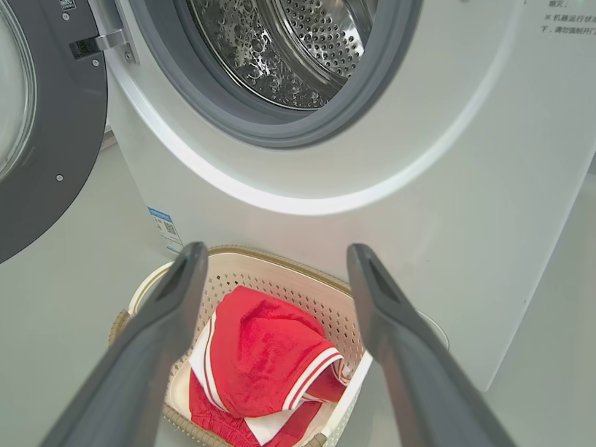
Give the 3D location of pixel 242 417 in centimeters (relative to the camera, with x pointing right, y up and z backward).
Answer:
(-6.7, -23.6, -41.1)

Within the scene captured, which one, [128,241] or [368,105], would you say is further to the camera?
[128,241]

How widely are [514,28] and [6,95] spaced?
48.3cm

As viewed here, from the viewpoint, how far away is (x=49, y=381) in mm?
534

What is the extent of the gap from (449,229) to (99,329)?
0.608 metres

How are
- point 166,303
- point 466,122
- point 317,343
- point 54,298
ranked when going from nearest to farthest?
point 166,303 < point 466,122 < point 317,343 < point 54,298

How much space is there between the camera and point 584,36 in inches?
9.08

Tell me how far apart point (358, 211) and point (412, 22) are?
174 mm

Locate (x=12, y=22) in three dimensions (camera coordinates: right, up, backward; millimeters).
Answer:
(-307, 219, -359)

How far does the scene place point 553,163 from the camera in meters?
0.277

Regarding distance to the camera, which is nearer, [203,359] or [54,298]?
[203,359]

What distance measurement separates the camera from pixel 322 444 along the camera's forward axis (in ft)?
1.039

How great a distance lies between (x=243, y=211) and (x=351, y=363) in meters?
0.246

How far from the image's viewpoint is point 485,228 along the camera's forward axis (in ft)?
1.090

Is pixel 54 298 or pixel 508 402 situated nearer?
pixel 508 402

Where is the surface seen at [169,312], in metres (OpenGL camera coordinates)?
(-0.031, -0.021, -0.082)

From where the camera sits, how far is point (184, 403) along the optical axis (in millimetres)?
465

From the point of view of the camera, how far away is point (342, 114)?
1.190ft

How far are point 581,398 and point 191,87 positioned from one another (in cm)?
63.6

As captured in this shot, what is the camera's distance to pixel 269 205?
18.24 inches

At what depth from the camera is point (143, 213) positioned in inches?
36.41

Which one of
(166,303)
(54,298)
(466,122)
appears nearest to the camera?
(166,303)

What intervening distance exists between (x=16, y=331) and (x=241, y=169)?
0.574 m
